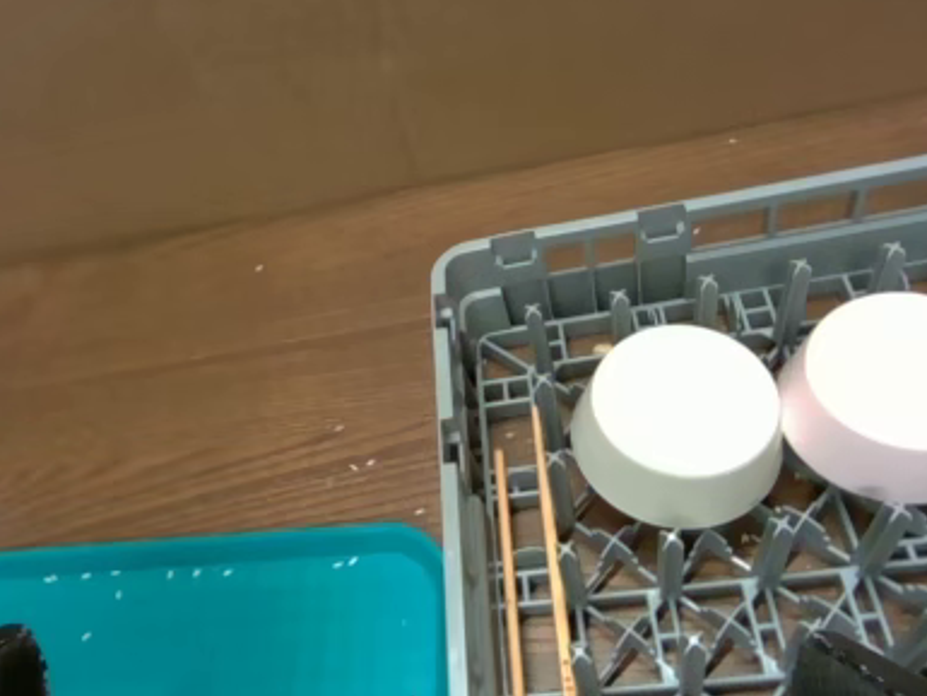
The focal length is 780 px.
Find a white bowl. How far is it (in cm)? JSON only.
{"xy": [675, 422], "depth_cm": 41.2}
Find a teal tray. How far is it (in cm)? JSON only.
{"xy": [241, 649], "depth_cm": 50.4}
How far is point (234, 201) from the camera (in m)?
0.737
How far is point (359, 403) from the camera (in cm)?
59.7
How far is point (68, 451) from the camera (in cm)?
64.4
